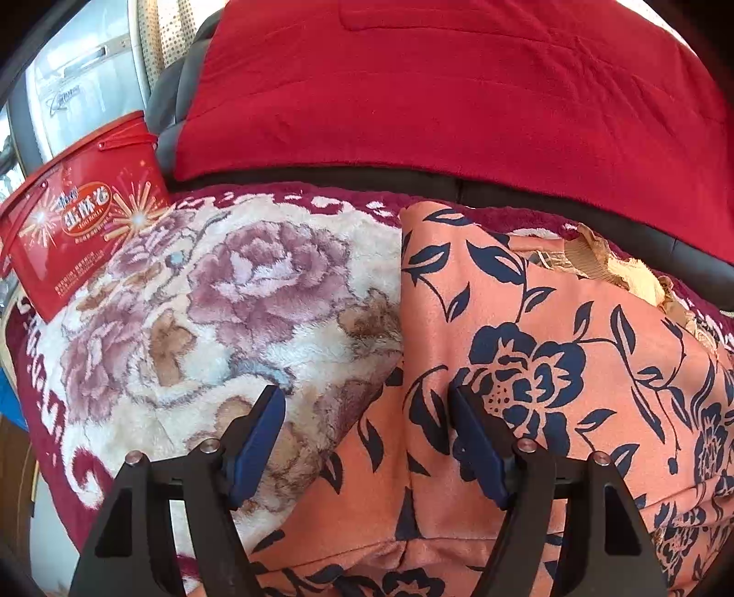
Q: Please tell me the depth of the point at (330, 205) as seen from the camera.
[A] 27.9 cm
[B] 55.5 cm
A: A
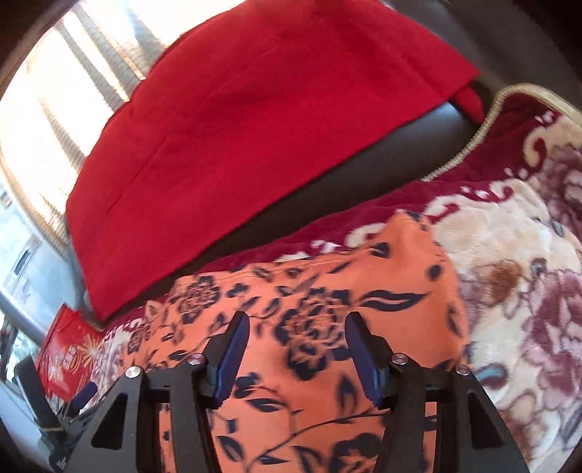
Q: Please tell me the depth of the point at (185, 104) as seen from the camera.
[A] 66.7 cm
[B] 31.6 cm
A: B
